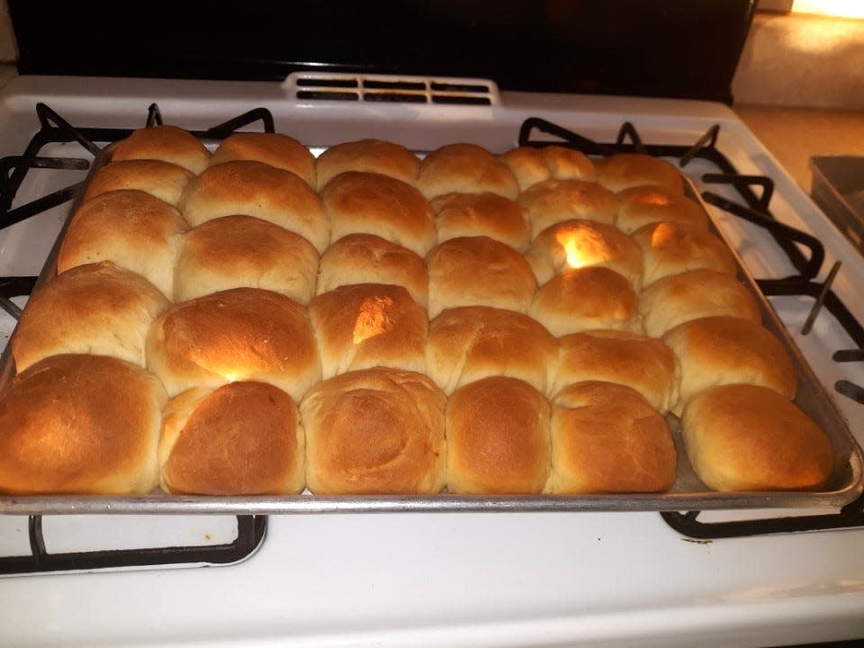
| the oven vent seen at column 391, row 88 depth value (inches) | 28 |
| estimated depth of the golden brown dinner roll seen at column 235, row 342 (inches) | 19 |
